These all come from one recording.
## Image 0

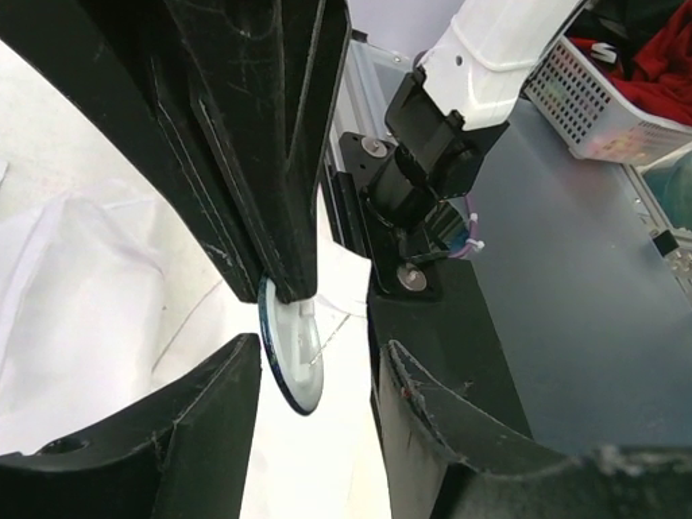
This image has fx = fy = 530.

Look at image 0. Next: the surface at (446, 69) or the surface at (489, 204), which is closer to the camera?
surface at (446, 69)

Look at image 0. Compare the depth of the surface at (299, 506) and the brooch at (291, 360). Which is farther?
surface at (299, 506)

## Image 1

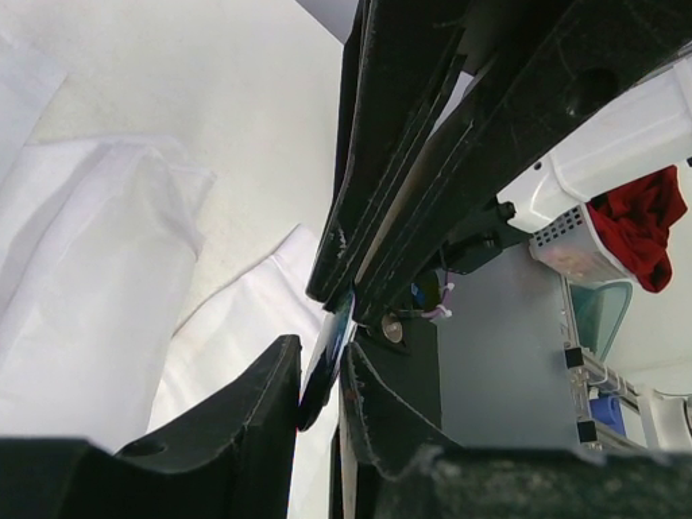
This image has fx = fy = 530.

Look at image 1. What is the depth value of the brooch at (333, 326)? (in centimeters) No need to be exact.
13

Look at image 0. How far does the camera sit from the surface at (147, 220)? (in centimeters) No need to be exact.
38

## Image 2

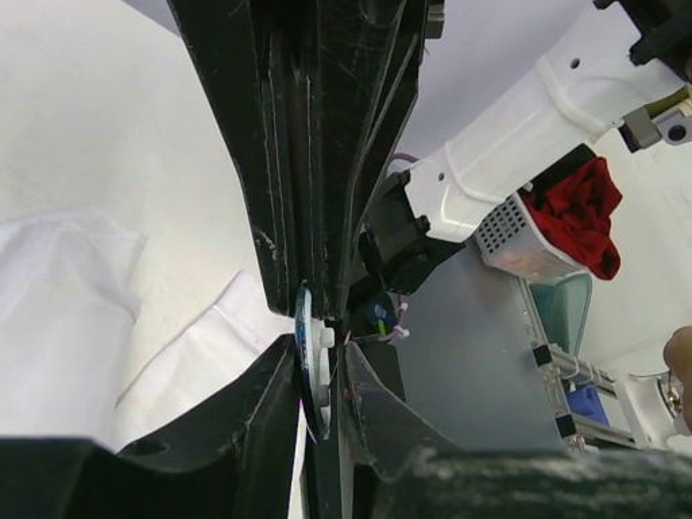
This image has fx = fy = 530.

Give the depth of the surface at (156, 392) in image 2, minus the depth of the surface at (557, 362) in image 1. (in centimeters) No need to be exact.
-47

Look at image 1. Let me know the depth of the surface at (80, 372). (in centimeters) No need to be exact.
26

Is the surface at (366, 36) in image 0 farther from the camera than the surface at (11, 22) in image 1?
yes

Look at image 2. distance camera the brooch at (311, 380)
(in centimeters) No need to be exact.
13

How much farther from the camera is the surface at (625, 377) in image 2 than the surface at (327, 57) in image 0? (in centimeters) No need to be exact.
89

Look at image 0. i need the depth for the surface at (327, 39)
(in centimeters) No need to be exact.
14

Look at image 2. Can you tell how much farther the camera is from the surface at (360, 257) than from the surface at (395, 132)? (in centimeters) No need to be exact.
34

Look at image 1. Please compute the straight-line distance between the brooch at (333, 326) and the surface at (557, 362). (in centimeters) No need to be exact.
76

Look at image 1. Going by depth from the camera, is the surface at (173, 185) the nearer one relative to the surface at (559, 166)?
yes

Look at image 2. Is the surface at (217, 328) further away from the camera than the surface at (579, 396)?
no

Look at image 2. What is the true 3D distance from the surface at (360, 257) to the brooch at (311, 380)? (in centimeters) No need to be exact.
37

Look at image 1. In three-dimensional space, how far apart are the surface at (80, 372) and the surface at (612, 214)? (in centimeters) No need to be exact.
84

